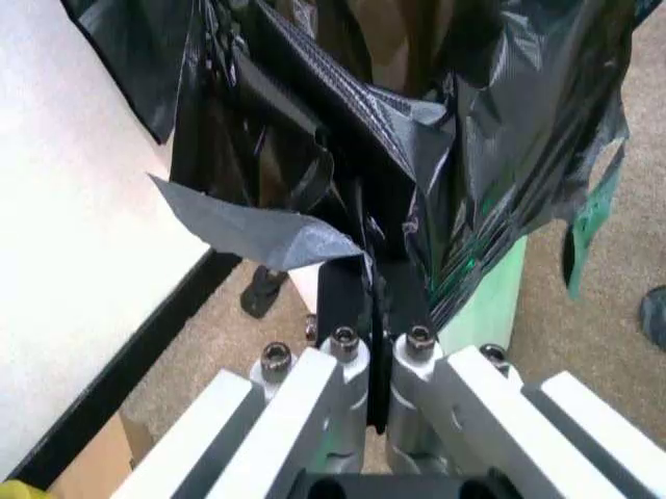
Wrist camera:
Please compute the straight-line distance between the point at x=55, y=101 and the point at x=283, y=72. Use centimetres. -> 38.8
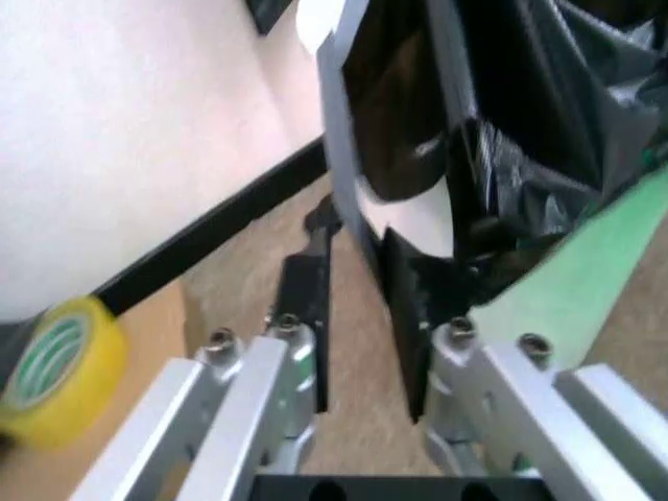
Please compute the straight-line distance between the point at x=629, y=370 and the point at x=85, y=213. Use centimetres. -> 62.4
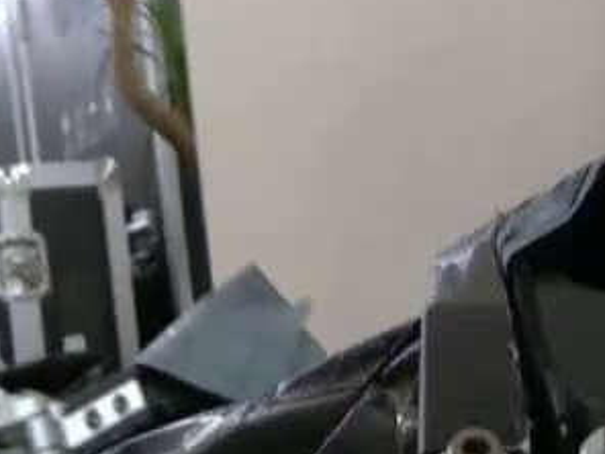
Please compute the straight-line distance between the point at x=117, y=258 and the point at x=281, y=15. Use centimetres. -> 63.7
